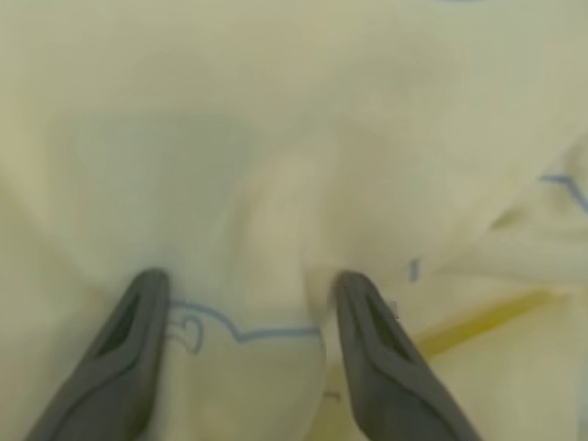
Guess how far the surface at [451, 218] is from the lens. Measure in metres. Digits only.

0.123

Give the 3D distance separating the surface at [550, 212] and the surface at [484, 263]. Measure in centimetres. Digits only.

1.8

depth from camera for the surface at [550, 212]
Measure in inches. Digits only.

5.0

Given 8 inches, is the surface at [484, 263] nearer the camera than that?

yes

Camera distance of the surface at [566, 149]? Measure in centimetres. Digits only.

12.3

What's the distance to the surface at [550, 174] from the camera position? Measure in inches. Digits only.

4.9

